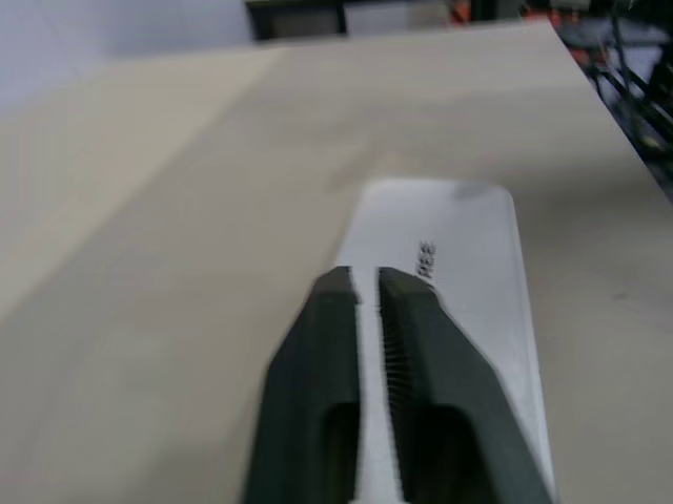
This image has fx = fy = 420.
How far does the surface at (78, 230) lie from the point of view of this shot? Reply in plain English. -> 313mm.
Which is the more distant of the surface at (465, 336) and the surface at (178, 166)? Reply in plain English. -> That would be the surface at (178, 166).
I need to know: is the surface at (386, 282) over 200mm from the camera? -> No
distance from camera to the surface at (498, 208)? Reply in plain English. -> The camera is 256mm from the surface at (498, 208).
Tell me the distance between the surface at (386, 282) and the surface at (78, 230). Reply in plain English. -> About 308mm apart.
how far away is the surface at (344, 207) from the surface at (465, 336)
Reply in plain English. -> They're about 213mm apart.
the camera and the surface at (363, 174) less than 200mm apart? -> No
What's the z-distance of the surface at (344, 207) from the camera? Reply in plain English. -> Approximately 278mm.
